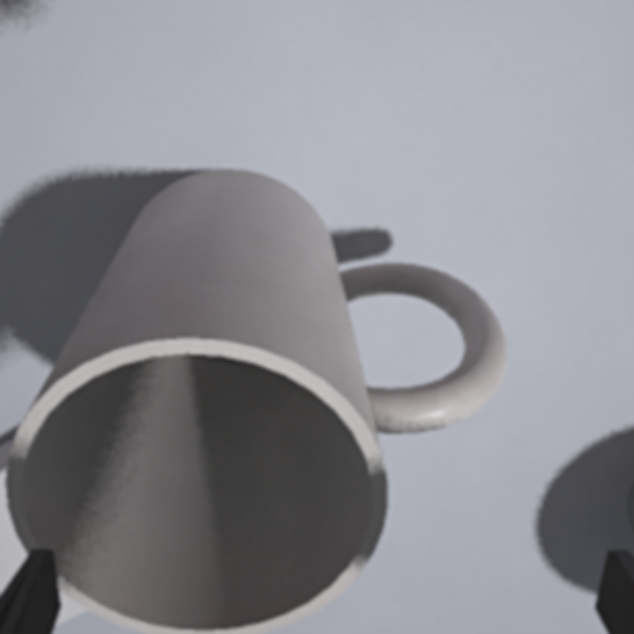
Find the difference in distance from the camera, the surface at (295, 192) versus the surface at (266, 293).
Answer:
around 8.1 centimetres
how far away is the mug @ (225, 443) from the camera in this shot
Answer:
around 20.6 centimetres
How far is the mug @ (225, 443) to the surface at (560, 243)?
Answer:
around 13.2 centimetres
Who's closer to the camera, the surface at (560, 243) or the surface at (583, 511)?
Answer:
the surface at (560, 243)
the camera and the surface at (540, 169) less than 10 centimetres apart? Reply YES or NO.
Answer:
NO
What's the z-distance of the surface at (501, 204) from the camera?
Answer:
around 23.0 centimetres
